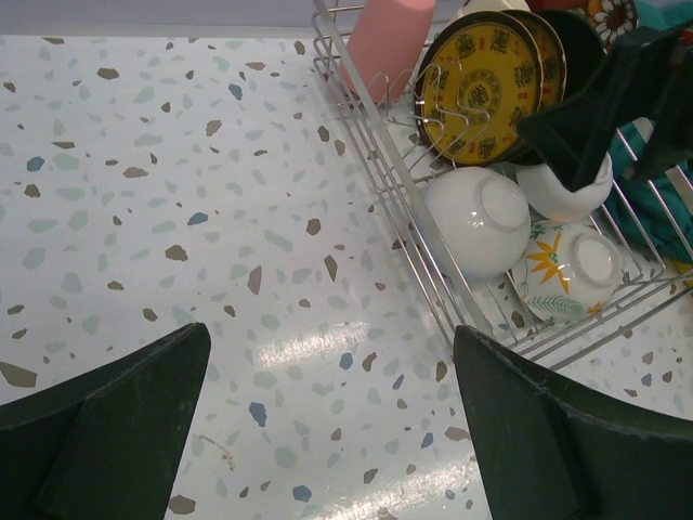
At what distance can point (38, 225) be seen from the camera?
35.4 centimetres

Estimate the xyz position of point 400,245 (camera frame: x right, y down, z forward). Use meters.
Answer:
(0.049, -0.019, 0.446)

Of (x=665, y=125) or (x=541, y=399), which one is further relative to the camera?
(x=665, y=125)

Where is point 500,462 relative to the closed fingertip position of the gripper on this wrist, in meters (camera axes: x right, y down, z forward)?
(0.044, 0.024, -0.045)

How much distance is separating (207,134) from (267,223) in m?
0.112

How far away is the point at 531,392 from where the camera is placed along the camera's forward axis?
3.43 inches

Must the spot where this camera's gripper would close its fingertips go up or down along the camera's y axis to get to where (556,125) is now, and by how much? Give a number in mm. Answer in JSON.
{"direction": "up", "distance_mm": 121}

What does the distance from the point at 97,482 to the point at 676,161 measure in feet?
1.118

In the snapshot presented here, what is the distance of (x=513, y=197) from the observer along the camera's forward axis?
38.3cm

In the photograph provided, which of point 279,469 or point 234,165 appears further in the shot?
point 234,165

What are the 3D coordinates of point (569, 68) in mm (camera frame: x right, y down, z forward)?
(210, -190, 407)

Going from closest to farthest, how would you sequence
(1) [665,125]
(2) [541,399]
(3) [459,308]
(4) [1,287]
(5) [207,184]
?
(2) [541,399] < (1) [665,125] < (4) [1,287] < (5) [207,184] < (3) [459,308]

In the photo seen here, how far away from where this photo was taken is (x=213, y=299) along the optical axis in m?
0.375

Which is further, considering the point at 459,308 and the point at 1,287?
the point at 459,308

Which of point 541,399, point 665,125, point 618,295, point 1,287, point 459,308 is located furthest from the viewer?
point 618,295

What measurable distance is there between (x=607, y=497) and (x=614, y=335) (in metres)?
0.472

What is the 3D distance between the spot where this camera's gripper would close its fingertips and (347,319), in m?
0.256

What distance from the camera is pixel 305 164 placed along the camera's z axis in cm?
44.6

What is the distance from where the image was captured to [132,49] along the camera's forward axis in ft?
1.420

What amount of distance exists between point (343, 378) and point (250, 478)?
11.1 centimetres

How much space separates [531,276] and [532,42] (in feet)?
0.725

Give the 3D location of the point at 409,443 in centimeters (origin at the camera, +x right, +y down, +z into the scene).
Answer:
(5.1, 16.3, 38.1)

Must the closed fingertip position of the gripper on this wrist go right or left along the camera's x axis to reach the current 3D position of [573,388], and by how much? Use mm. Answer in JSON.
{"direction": "right", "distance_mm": 56}

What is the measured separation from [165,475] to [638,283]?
536 mm

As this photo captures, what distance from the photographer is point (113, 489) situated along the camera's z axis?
0.290ft

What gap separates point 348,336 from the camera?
398 mm

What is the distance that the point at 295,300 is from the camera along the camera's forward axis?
15.55 inches
